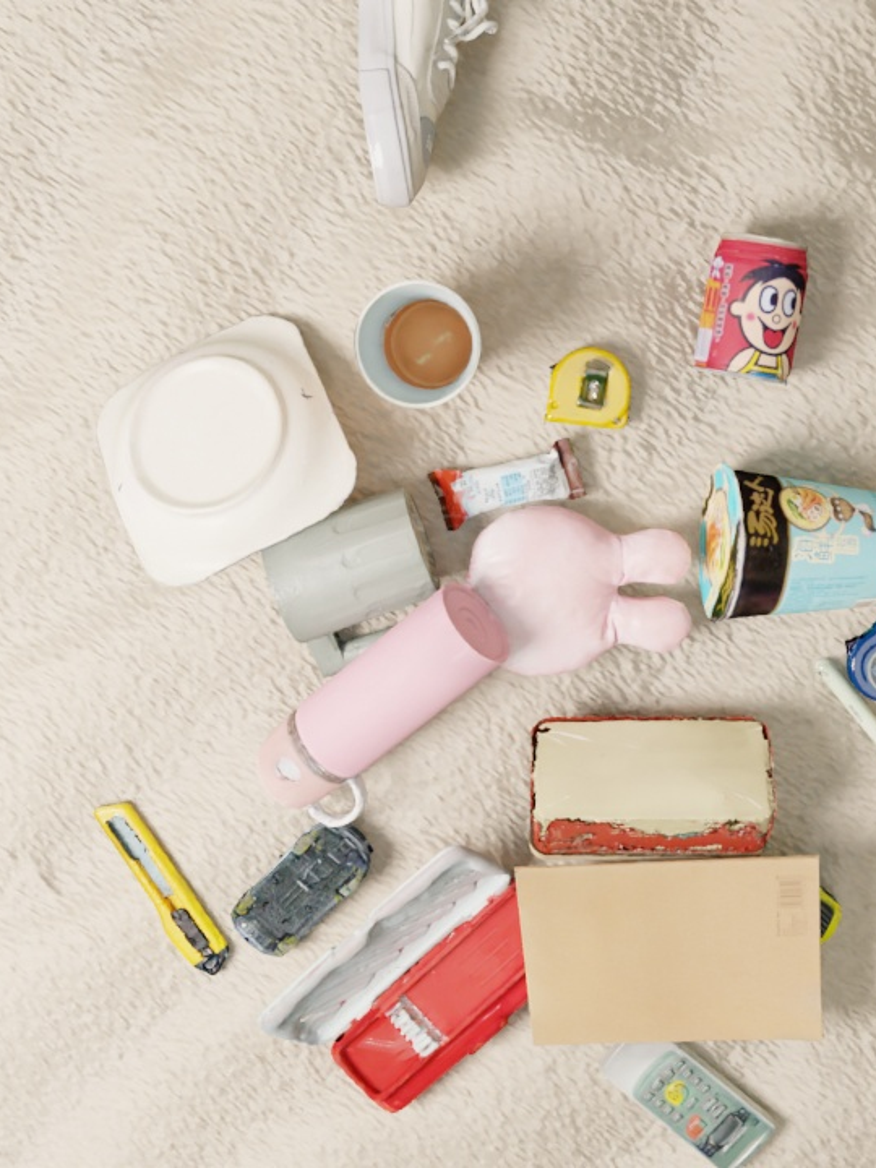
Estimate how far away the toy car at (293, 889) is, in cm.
108.1
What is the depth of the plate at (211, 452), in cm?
99.4
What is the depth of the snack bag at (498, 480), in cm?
103.8
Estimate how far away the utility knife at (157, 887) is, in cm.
108.9
